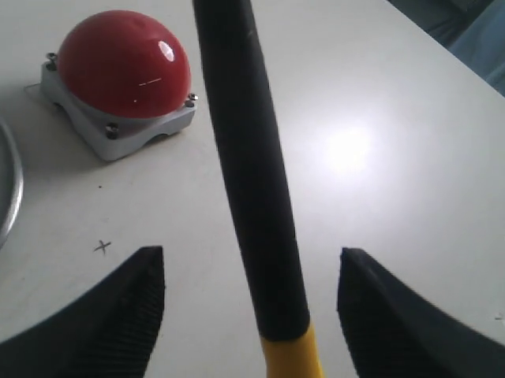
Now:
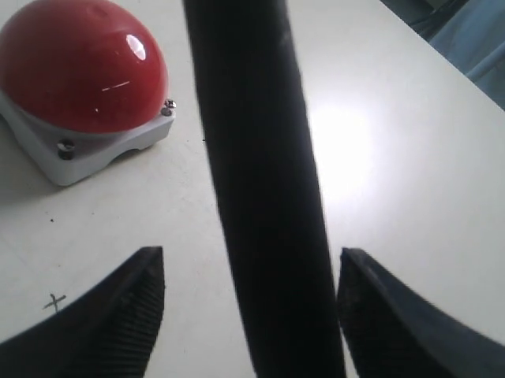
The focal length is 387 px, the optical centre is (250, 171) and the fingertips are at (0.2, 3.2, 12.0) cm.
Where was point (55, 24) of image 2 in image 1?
[104, 33]
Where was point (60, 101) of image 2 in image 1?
[107, 92]
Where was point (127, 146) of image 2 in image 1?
[158, 130]
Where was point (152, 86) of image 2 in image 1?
[178, 82]
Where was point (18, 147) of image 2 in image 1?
[74, 132]
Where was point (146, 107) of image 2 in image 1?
[173, 99]
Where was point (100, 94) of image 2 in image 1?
[137, 88]
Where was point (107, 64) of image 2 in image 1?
[143, 64]
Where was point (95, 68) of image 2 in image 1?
[134, 67]
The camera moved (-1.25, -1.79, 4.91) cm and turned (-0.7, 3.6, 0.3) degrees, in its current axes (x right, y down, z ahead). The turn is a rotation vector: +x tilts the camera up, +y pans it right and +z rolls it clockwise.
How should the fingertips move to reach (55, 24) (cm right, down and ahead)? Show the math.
Match in image 1: (104, 33)
Lens distortion: small
With the camera's turn undone = (104, 33) rotated by (0.7, -3.6, -0.3) degrees = (74, 25)
Disparity in x = 74 - 55 = 19 px
Pixels from centre = 74 - 250 = -176 px
Depth = (focal length · move right - pixels from centre · move ahead) / disparity = (387 · (-1.25) - (-176) · 4.91) / 19 = (-483.75 - (-864.16)) / 19 = 380.41 / 19 = 20.0 cm
Right of the camera ≈ -9.9 cm
Down from the camera ≈ -7.5 cm
Offset = (right, down, depth) - fingertips = (-9.9, -7.5, 20.0) - (0.2, 3.2, 12.0) = (-10.1, -10.7, 8.0) cm
Between the fingers? no
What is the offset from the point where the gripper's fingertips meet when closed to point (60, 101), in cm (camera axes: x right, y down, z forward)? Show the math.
Match in image 1: (107, 92)
Lens distortion: small
With the camera's turn undone = (107, 92) rotated by (0.7, -3.6, -0.3) degrees = (78, 86)
Disparity in x = 78 - 60 = 18 px
Pixels from centre = 78 - 250 = -172 px
Depth = (focal length · move right - pixels from centre · move ahead) / disparity = (387 · (-1.25) - (-172) · 4.91) / 18 = (-483.75 - (-844.52)) / 18 = 360.77 / 18 = 20.0 cm
Right of the camera = (x - centre x) · depth / focal length = (60 - 250) · 20.0 / 387 = -9.8 cm
Down from the camera = (y - centre y) · depth / focal length = (101 - 171) · 20.0 / 387 = -3.6 cm
Offset = (right, down, depth) - fingertips = (-9.8, -3.6, 20.0) - (0.2, 3.2, 12.0) = (-10.0, -6.8, 8.0) cm
Between the fingers? no
